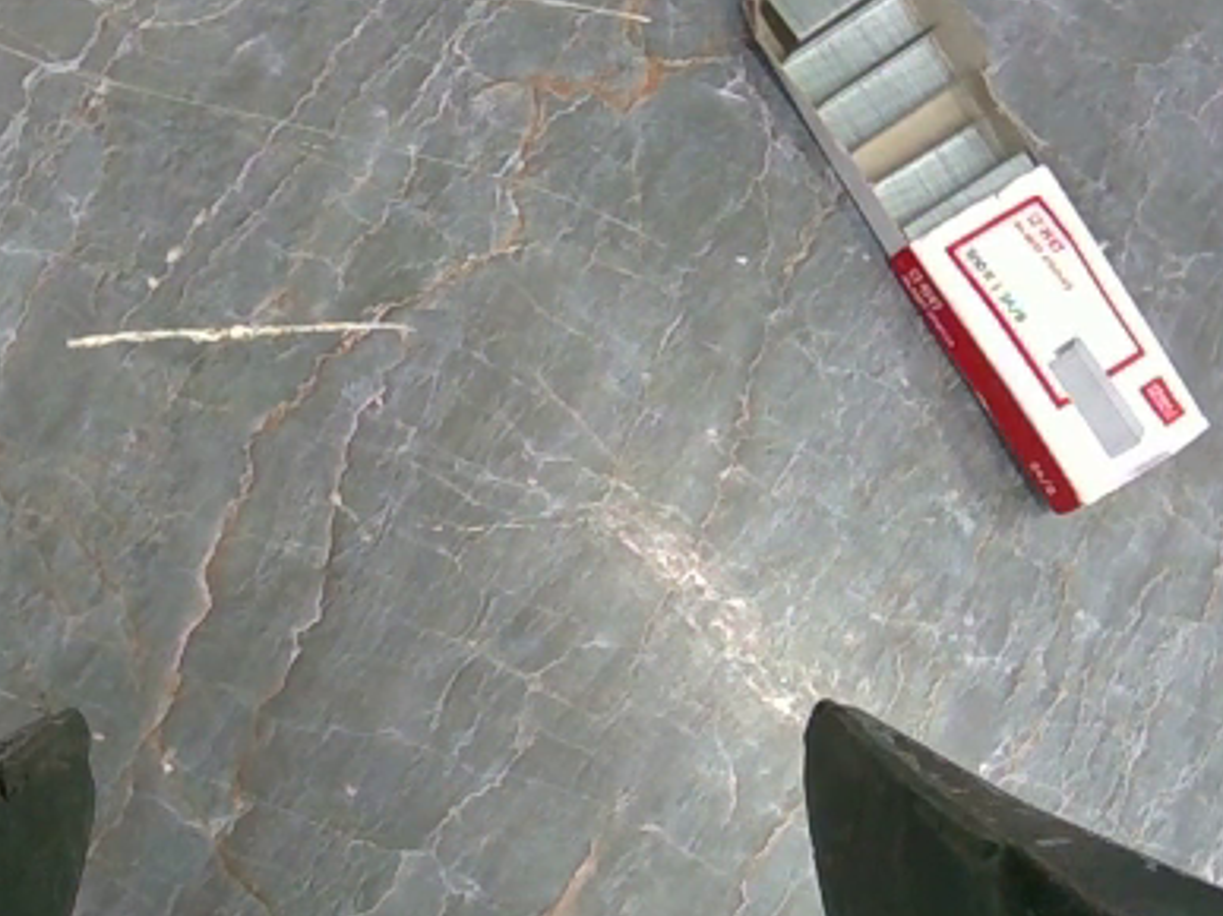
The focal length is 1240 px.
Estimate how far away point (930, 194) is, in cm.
27.9
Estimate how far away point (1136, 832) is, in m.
0.278
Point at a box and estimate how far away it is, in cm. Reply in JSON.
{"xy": [873, 52], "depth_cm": 28.0}
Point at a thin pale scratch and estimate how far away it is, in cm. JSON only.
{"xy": [235, 330], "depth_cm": 25.6}
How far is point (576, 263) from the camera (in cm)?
26.8
